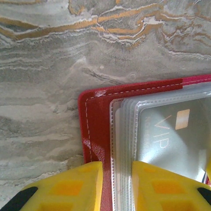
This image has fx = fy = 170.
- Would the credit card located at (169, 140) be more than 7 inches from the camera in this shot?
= no
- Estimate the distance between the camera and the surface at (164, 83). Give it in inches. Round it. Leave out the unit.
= 4
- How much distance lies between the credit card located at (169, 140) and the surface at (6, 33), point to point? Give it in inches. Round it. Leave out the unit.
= 4
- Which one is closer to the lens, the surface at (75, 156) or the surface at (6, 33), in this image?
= surface at (6, 33)
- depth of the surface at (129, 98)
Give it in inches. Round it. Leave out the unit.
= 3
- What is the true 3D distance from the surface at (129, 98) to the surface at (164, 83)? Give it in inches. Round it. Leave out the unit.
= 1
